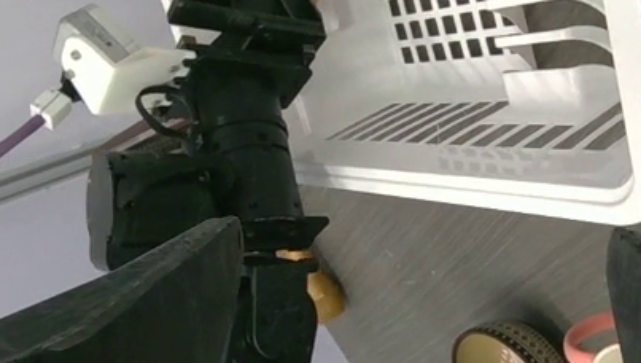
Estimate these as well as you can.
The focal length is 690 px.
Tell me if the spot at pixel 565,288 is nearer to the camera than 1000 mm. Yes.
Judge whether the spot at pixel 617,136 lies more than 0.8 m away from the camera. No.
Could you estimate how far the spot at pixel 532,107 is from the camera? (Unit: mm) Approximately 414 mm.
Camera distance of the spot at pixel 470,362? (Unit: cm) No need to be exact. Approximately 58 cm.
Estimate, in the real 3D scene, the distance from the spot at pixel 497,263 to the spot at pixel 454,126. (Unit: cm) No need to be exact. Approximately 18 cm.
